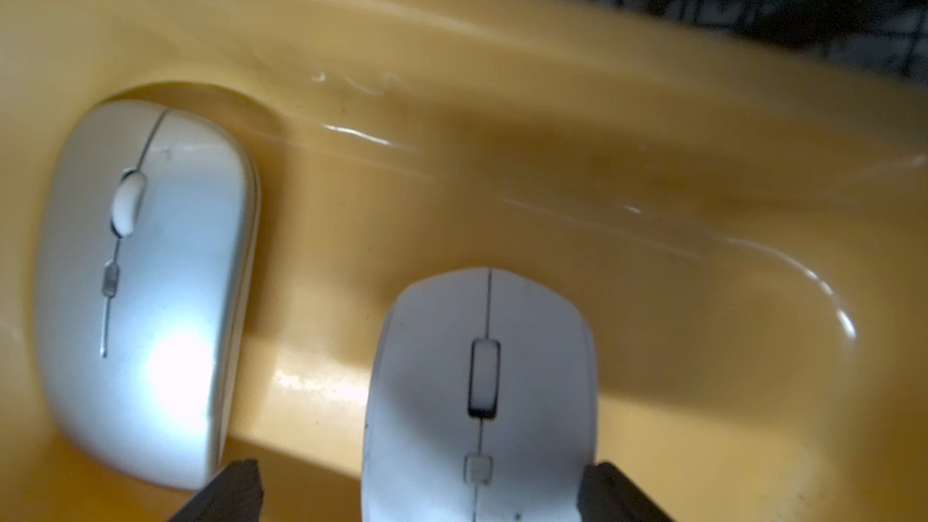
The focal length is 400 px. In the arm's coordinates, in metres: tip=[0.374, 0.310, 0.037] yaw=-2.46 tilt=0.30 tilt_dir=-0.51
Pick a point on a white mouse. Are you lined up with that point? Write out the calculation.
White mouse: at (482, 404)
Going straight down, the gripper lands at: (428, 482)
Error right in the image ≈ 0.013 m
Error up in the image ≈ 0.018 m
Image right, in the arm's axes = (cos(yaw), sin(yaw)) = (cos(-2.46), sin(-2.46)) = (-0.777, -0.630)
Image up, in the arm's axes = (-sin(yaw), cos(yaw)) = (0.630, -0.777)
Move = error right × image right + error up × image up = 0.013 × (-0.777, -0.630) + 0.018 × (0.630, -0.777) = (0.001, -0.022) m
Goal = tip + move = (0.374, 0.310) + (0.001, -0.022) = (0.375, 0.288) m
Length of the move = √(0.001² + (-0.022)²) = 0.022 m
Lined up (within 0.02 m)? 0.022 ≥ 0.02, so no
